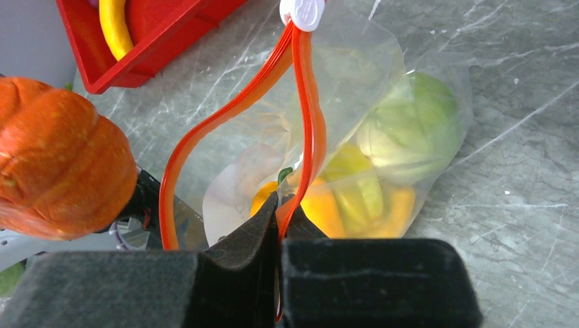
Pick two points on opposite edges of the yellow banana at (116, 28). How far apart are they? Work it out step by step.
True size ≈ 3.5 cm
Edges: (103, 31), (126, 27)
Size in pixels = √((126 - 103)² + (31 - 27)²) = 23 px
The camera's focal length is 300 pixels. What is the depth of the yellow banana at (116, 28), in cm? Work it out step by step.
Depth = focal length · true size / size in pixels = 300 · 3.5 / 23 = 45.7 cm
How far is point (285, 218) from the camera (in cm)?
10.7
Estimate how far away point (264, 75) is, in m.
0.130
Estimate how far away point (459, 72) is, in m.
0.298
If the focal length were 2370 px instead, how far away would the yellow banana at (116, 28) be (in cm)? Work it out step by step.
Depth = focal length · true size / size in pixels = 2370 · 3.5 / 23 = 360.7 cm
